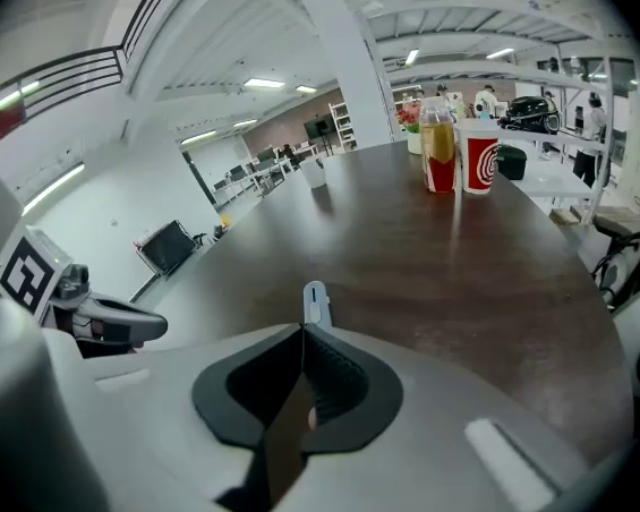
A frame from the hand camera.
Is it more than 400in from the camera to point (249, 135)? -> no
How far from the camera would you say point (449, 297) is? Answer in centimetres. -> 16cm.
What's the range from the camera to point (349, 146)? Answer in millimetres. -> Depth: 5230mm.
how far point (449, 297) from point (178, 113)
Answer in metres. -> Roughly 4.63m in a straight line.
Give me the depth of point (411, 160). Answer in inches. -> Its depth is about 19in.
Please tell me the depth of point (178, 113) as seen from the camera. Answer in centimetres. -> Roughly 213cm.
